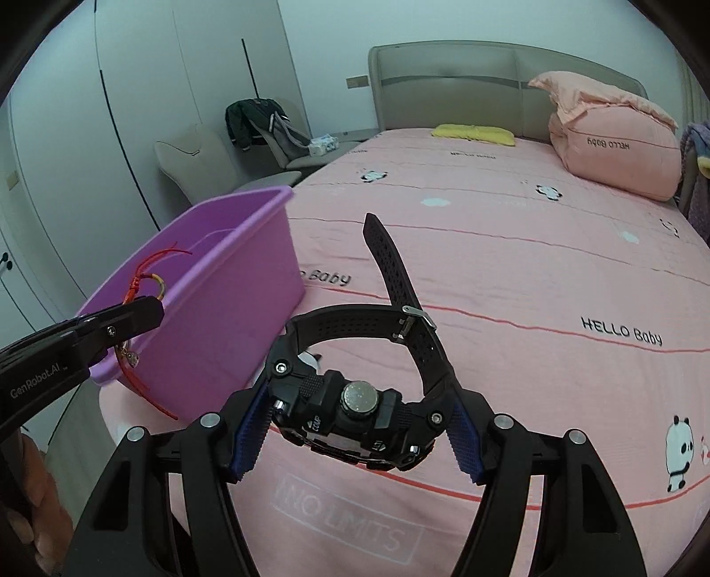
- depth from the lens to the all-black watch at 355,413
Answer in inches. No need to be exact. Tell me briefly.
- Roughly 3 in.
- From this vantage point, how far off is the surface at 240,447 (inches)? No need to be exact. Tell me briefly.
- Roughly 3 in.
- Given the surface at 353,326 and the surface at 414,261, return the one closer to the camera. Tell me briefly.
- The surface at 353,326, by the look of it.
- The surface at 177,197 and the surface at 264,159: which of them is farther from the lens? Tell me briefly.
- The surface at 264,159 is the more distant one.
